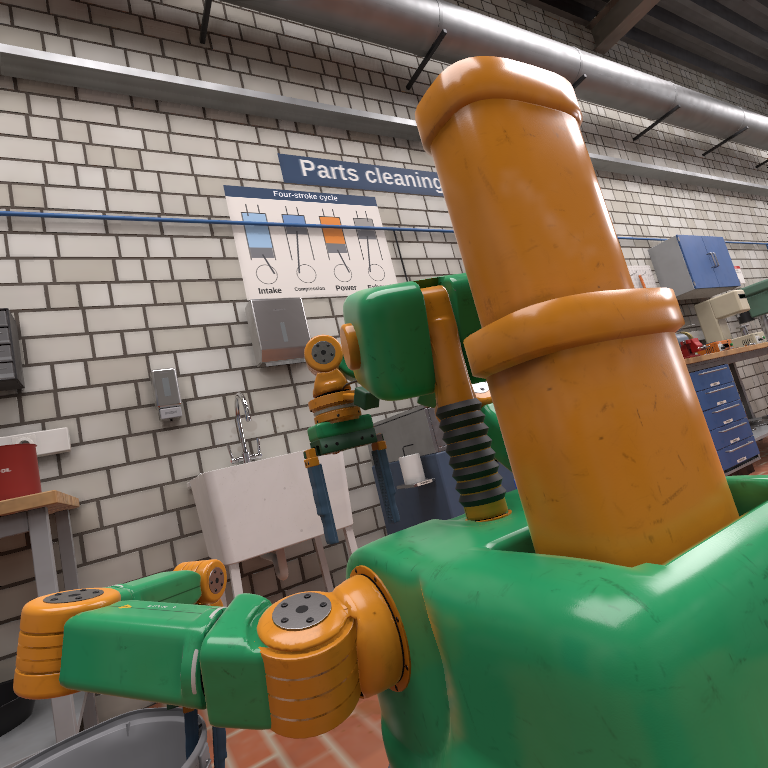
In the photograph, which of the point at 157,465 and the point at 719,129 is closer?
the point at 157,465

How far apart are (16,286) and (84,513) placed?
1.042 meters

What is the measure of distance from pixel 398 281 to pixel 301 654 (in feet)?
9.487

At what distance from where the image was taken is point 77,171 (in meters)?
2.288

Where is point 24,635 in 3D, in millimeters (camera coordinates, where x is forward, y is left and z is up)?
(369, 286, -200)

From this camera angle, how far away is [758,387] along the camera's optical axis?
504.7 cm

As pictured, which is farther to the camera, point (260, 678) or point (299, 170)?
point (299, 170)

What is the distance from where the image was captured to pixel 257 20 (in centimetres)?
303.9

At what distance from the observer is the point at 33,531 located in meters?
1.339

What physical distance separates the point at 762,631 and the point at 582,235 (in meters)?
0.232

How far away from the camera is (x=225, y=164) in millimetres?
2675

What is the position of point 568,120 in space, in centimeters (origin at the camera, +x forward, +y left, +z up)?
(33.4, -13.3, 18.9)

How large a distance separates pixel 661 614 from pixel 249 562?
2.295 meters

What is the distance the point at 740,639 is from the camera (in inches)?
7.65

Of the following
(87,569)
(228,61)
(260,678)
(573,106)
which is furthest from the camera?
(228,61)

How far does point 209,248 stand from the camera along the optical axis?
2.506m

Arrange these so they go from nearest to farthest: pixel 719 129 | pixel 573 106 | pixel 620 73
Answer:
pixel 573 106
pixel 620 73
pixel 719 129

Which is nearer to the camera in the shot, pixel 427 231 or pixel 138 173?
pixel 138 173

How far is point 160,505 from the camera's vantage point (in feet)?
6.899

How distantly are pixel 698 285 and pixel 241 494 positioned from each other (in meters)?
4.554

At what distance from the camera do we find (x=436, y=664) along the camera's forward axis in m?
0.302

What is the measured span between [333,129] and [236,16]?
892mm

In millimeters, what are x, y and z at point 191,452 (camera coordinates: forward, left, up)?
(2222, 921, -328)
